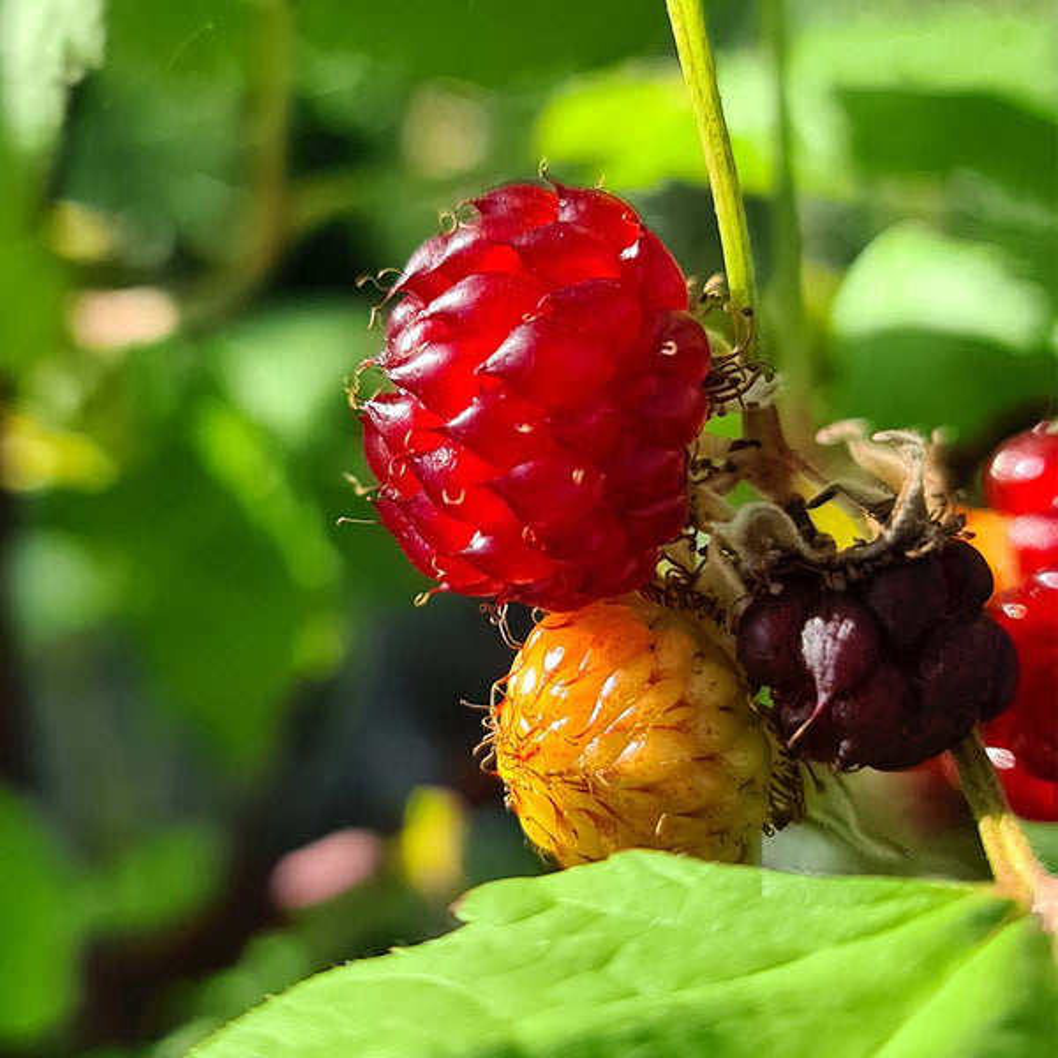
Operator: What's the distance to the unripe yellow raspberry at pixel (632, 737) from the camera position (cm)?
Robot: 11.0
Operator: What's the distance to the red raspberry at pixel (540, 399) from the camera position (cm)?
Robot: 10.3
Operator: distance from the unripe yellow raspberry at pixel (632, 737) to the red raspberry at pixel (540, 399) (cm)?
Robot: 1.7
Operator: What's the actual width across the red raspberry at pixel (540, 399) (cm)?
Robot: 1.8
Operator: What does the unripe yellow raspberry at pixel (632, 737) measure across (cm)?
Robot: 1.2
